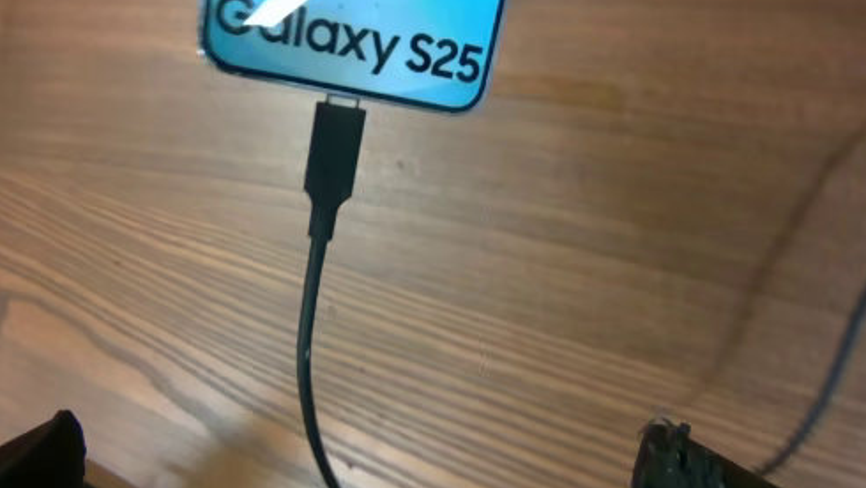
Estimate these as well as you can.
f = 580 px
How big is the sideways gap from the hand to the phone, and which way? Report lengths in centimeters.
Probably 0.2 centimeters left.
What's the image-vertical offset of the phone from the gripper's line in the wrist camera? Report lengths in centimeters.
Nudge it 6.5 centimeters up.
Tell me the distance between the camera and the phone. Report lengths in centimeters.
The depth is 13.0 centimeters.
